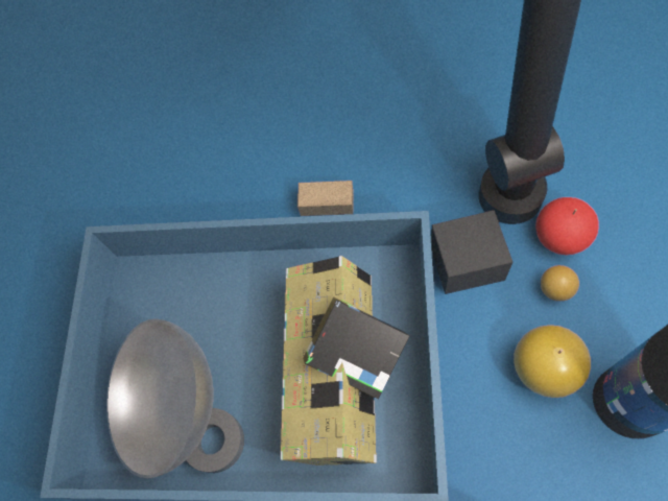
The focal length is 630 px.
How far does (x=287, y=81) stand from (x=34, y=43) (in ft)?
1.374

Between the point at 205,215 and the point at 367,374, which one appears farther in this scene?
the point at 205,215

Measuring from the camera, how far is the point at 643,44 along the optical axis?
0.852 metres

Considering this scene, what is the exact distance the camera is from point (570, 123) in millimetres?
815

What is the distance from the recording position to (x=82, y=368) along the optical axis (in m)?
0.699

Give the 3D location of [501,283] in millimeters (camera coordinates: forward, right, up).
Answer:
(740, 193, -38)

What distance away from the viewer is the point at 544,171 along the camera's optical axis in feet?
2.227

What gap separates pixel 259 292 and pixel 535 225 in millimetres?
331

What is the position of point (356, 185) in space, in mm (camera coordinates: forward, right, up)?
(810, 28, 83)

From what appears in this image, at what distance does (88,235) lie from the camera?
0.732 meters

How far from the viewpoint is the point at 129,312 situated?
0.766 meters

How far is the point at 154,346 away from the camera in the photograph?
27.77 inches

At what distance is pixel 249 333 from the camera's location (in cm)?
74.1

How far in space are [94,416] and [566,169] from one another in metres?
0.637

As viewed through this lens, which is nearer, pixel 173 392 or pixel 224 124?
pixel 173 392

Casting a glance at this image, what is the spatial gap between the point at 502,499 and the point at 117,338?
0.469 m

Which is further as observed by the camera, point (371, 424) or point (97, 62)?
point (97, 62)

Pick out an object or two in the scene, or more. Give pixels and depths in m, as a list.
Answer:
- bowl [158, 398]: 0.712 m
- box [356, 347]: 0.626 m
- ball [559, 283]: 0.694 m
